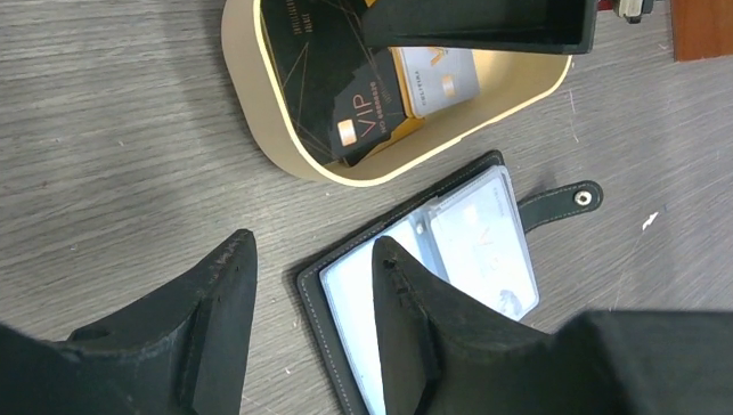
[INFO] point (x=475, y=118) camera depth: 26 centimeters
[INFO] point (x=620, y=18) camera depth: 38 centimeters
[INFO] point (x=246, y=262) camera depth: 13 centimeters
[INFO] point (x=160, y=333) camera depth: 7 centimeters
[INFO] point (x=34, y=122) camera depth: 16 centimeters
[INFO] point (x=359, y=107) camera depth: 23 centimeters
